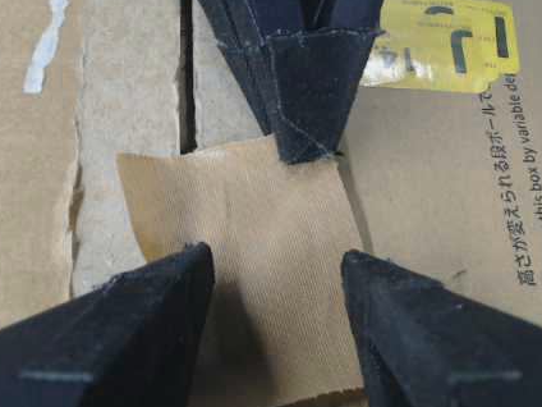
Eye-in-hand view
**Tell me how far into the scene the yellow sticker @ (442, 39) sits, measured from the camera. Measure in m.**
0.215 m

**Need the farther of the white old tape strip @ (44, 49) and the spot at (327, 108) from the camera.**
The white old tape strip @ (44, 49)

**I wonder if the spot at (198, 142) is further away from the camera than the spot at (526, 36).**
No

